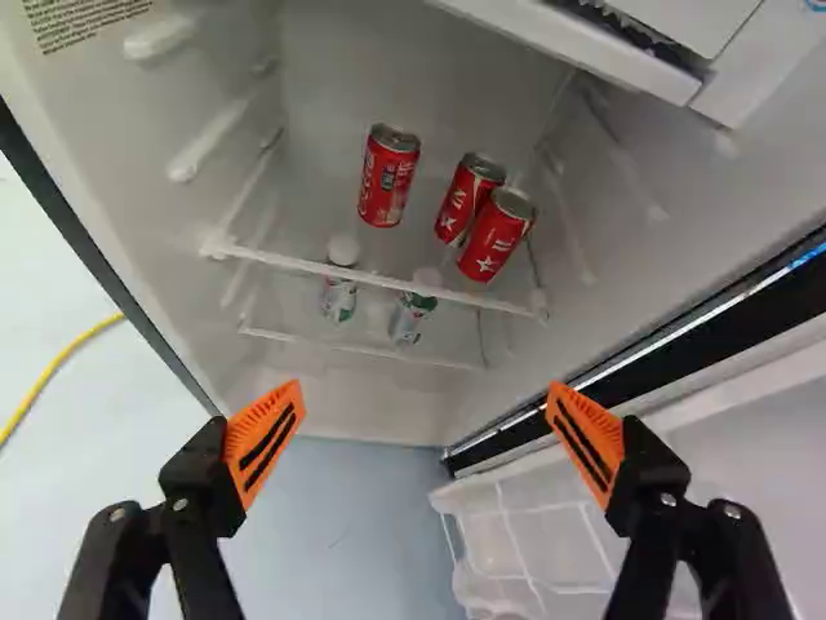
1. Stitching this image onto the left end of a panorama, would the fridge at (x=190, y=138) sit nearer the stitch line than the far edge?
no
2. Would the centre of the photo get closer to the fridge at (x=190, y=138) if the fridge at (x=190, y=138) were nudged slightly leftward?
no
